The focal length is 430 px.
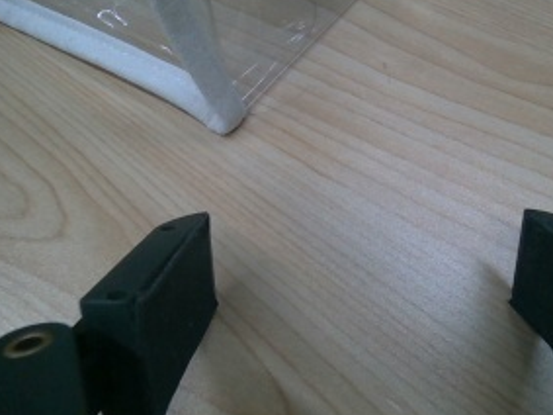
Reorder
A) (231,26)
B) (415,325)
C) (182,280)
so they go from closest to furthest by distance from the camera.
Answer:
1. (182,280)
2. (415,325)
3. (231,26)

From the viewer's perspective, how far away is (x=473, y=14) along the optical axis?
146 millimetres

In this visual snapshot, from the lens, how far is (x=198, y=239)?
3.26 inches

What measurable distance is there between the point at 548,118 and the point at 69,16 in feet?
0.55

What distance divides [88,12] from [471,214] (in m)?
0.15

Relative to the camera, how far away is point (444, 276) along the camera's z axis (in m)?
0.10

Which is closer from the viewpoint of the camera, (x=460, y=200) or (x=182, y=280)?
(x=182, y=280)

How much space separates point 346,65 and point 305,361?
94 mm

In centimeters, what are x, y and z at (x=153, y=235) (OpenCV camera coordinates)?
(-2.2, 0.5, 8.1)

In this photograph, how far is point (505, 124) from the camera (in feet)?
0.40

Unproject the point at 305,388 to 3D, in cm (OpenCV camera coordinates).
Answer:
(0.7, 4.0, 9.3)

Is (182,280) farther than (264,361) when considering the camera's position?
No

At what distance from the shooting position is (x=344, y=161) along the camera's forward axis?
0.396 feet

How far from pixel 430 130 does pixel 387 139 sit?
0.01 metres

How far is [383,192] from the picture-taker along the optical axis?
11.4 cm

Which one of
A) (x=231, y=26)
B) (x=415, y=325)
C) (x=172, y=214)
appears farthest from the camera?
(x=231, y=26)

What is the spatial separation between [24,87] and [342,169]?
10.7 centimetres

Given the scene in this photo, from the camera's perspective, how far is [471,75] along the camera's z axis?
132 mm

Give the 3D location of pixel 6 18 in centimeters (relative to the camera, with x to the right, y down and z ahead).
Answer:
(-9.4, -6.6, 16.0)

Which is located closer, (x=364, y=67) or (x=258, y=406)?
(x=258, y=406)

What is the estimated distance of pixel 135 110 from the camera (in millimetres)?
138

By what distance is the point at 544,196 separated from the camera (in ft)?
0.36

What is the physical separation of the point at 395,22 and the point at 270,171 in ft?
0.25
